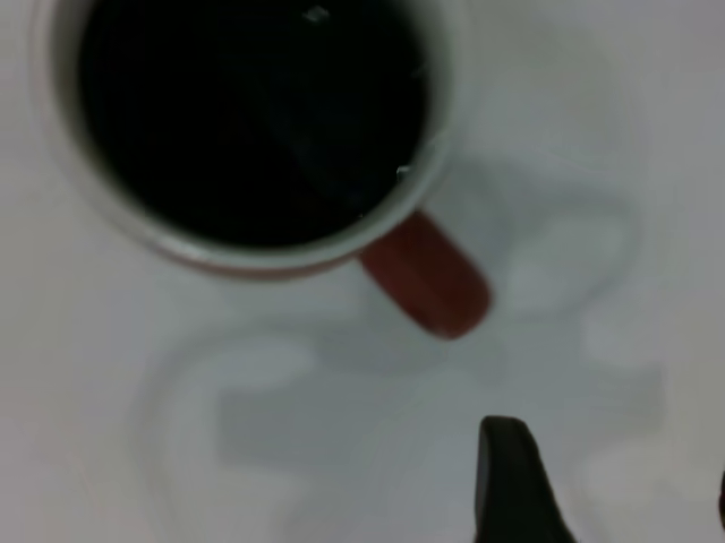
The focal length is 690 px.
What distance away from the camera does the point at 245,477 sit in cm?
18.9

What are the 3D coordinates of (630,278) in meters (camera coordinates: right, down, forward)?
(0.081, 0.000, 0.204)

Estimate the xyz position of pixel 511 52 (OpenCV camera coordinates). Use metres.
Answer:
(0.043, -0.063, 0.193)

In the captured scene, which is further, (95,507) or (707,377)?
(707,377)

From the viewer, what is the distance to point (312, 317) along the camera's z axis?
7.41 inches

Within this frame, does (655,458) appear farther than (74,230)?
Yes

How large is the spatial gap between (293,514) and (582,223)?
116 mm

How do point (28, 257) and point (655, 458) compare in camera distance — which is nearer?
point (28, 257)

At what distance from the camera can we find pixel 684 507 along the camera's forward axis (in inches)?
8.39

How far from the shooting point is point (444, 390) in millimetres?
197

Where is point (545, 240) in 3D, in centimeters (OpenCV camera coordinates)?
(5.4, -1.1, 19.8)

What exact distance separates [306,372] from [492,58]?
0.332 ft

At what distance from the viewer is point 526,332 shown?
0.200 meters

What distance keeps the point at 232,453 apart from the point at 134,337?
41mm

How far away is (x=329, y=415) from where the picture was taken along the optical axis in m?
0.191

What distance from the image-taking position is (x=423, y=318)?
0.193 metres

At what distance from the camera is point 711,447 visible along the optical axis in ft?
0.699

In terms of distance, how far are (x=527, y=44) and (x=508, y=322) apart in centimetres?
7.8

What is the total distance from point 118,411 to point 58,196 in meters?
0.057

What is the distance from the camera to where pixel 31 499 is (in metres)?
0.179

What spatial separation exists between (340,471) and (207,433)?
0.038 m
